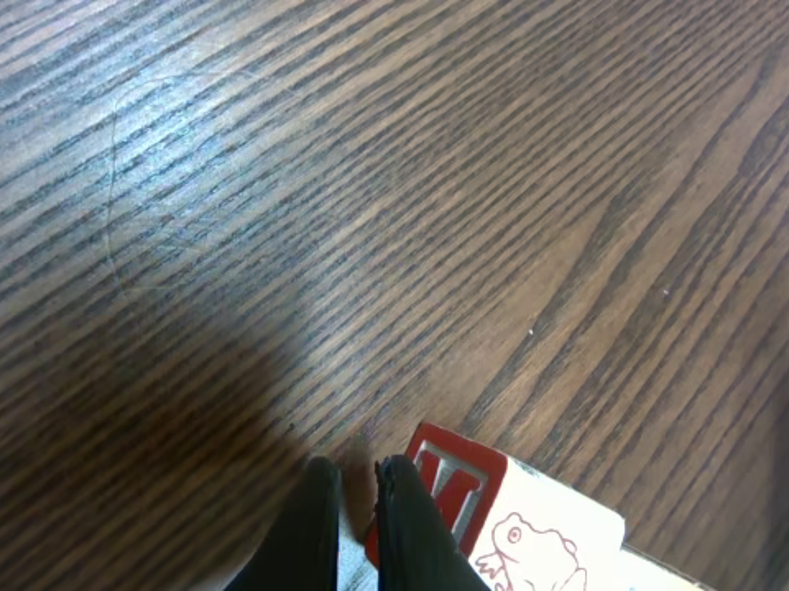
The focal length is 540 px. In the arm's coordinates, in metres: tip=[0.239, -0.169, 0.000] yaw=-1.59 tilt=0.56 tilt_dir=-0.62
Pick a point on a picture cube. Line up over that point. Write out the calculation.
Picture cube: at (531, 526)
Where the gripper would land: (325, 463)
Gap right in the image ~ 0.026 m
Gap up in the image ~ -0.003 m
Image right, in the arm's axes = (cos(yaw), sin(yaw)) = (cos(-1.59), sin(-1.59)) = (-0.019, -1.000)
Image up, in the arm's axes = (-sin(yaw), cos(yaw)) = (1.000, -0.019)
Move = gap right * image right + gap up * image up = 0.026 * (-0.019, -1.000) + (-0.003) * (1.000, -0.019) = (-0.003, -0.026) m
New position = tip + move = (0.239, -0.169) + (-0.003, -0.026) = (0.236, -0.195) m
Length of the move = sqrt((-0.003)**2 + (-0.026)**2) = 0.026 m
Lined up before moving (within 0.02 m)? 0.026 >= 0.02, so no
